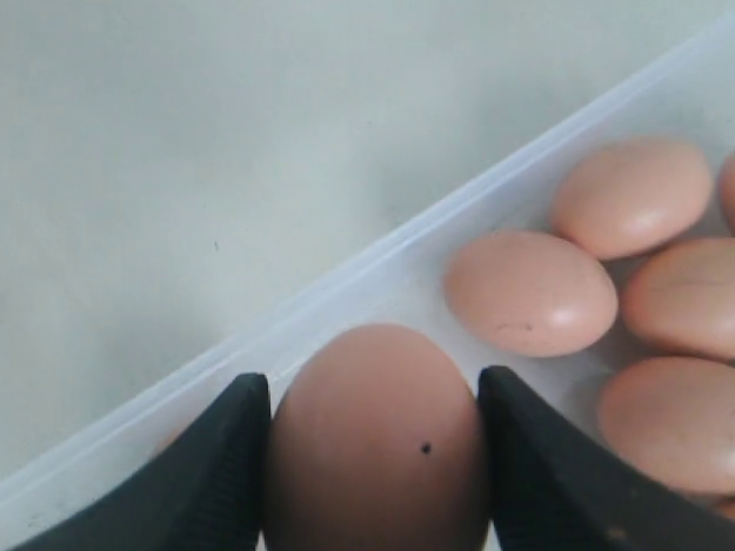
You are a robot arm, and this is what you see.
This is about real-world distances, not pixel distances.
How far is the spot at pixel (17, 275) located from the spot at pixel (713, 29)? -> roughly 12.7 in
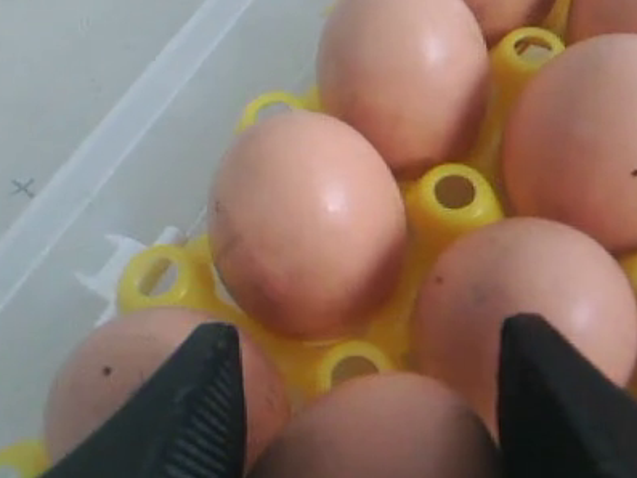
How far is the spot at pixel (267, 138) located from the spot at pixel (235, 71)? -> roughly 1.5 in
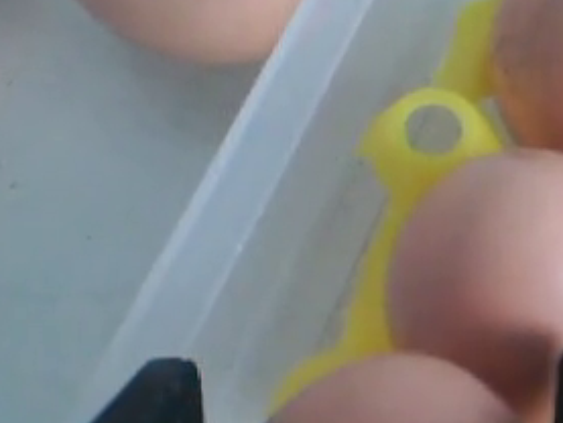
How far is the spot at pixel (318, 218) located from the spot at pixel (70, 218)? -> roughly 2.1 in
